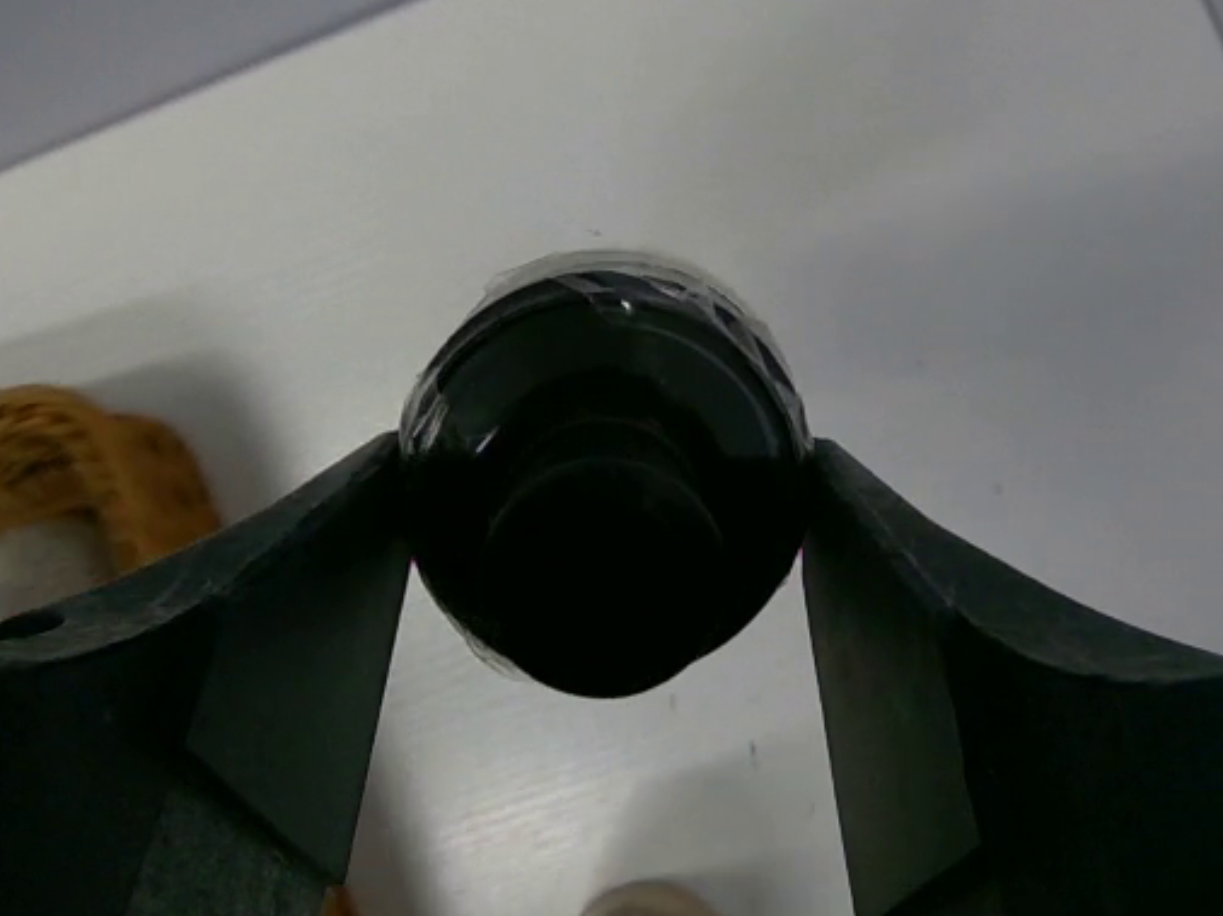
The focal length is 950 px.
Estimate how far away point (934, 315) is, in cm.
35.9
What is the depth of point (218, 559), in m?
0.093
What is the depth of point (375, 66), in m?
0.379
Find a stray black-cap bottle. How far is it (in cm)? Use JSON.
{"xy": [607, 436], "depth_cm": 11.6}
